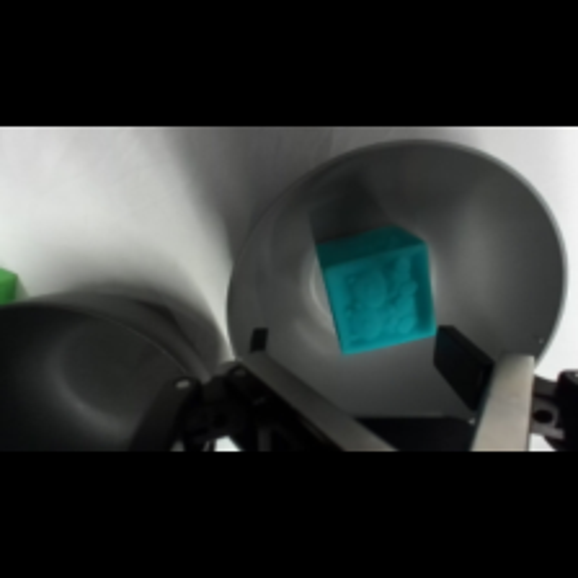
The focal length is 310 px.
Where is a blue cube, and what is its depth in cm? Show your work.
Location: (378, 290)
Edges: (327, 300), (430, 276)
Size in the image = √((430 − 327)² + (300 − 276)²) = 106 px
Actual size ≈ 5.7 cm
Distance from the camera = focal length × actual size ÷ size in the image = 310 × 5.7 ÷ 106 = 16.7 cm
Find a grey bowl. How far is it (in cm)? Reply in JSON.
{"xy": [504, 220], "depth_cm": 17.1}
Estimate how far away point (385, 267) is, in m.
0.167
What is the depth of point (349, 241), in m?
0.196
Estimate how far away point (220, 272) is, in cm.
22.0
